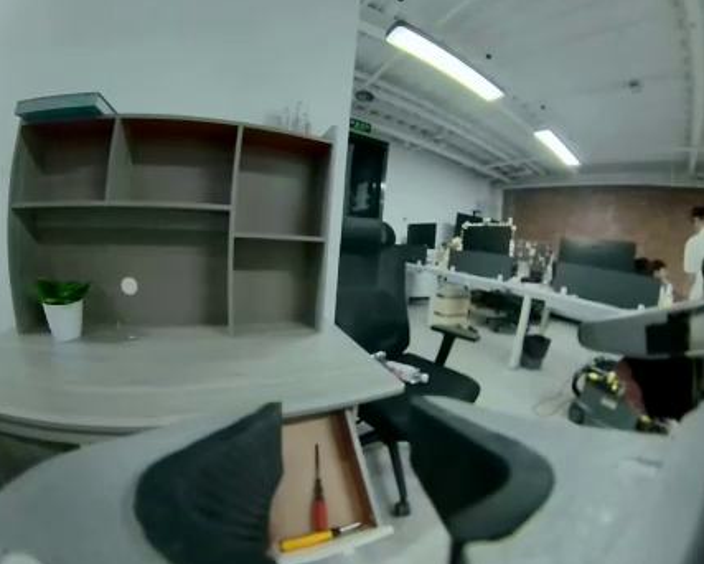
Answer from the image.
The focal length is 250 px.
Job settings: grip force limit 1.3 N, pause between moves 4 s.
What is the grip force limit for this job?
The grip force limit is 1.3 N.

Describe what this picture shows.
An office is seen from a gripper's camera, with a grey desk and shelf unit, a potted plant, an open drawer of hand tools, a black office chair, and more desks with monitors in the background.

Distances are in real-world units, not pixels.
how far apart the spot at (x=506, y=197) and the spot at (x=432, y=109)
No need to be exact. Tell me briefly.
Looks like 3.0 m.

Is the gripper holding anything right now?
No, its jaws are open and nothing is held between them.

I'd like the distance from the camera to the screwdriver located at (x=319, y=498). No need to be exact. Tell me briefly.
Approximately 0.4 m.

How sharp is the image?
It is somewhat soft and blurry, with little fine detail.

